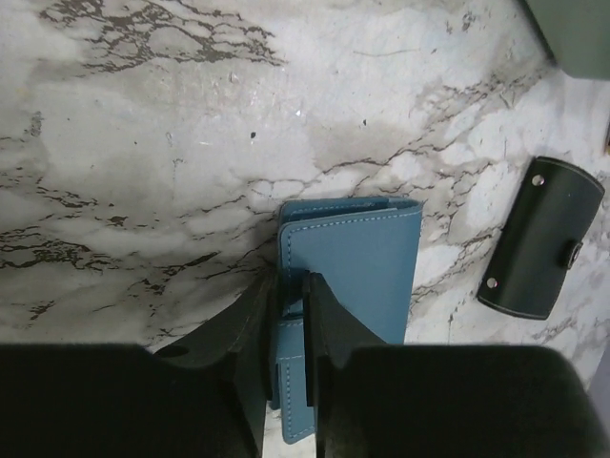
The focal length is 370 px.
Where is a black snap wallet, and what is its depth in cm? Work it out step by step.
Location: (558, 200)
Edges: (509, 314), (573, 165)
Size in pixels = √((573 - 509)² + (314 - 165)²) = 162 px
True size ≈ 10.4 cm
Distance from the camera = focal length × true size / size in pixels = 370 × 10.4 / 162 = 23.8 cm
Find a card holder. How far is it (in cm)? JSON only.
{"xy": [358, 240], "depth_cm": 15.7}
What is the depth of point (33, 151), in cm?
10.3
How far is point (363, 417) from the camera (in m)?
0.036
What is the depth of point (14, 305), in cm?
11.2
